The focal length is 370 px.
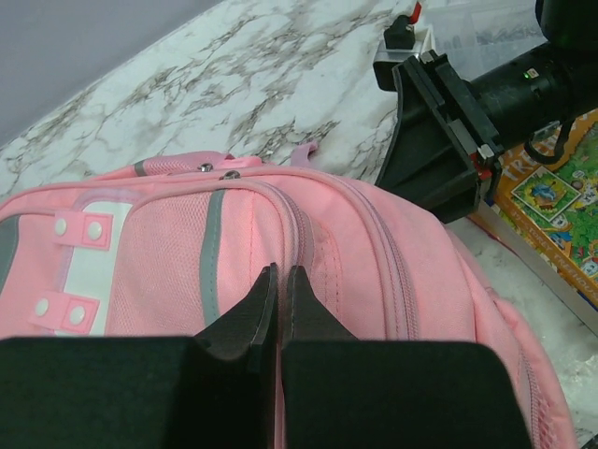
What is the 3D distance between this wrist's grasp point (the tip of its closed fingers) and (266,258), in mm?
15

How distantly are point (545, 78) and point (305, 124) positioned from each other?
27.1 centimetres

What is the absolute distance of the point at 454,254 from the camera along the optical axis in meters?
0.177

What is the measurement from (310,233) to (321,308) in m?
0.070

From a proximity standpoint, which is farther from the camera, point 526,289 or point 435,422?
point 526,289

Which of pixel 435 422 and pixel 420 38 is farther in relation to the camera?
pixel 420 38

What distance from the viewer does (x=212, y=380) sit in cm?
4.4

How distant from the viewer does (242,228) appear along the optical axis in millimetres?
169

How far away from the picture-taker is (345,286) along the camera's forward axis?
0.163 m

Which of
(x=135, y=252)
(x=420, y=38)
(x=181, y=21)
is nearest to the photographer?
(x=135, y=252)

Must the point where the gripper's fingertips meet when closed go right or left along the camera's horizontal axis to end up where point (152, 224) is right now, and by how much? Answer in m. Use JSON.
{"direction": "left", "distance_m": 0.068}

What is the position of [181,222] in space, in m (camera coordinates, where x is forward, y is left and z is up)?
(0.179, 0.059, 0.003)

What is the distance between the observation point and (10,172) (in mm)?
530

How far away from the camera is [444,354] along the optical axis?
0.032 meters

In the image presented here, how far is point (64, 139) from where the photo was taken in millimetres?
533

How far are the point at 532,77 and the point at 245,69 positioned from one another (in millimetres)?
384

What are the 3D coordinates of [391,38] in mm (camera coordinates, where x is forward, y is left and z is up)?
(292, -72, 153)

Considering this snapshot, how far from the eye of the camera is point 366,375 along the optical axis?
31 mm

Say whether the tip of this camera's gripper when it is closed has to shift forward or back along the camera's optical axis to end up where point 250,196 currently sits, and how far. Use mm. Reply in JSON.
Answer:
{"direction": "forward", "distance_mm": 24}

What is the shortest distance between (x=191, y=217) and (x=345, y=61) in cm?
38.8

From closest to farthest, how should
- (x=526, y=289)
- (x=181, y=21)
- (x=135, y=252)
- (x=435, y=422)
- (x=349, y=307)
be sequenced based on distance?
(x=435, y=422) → (x=349, y=307) → (x=135, y=252) → (x=526, y=289) → (x=181, y=21)

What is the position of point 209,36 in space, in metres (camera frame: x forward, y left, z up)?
(0.560, 0.142, 0.296)

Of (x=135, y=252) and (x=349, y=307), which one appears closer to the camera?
(x=349, y=307)

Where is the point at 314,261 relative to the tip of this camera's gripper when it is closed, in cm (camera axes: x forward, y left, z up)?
(1.5, -1.2, 0.4)

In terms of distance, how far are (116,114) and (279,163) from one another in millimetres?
277

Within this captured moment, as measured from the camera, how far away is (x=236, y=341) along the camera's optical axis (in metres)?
0.075

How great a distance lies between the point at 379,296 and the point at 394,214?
0.139ft
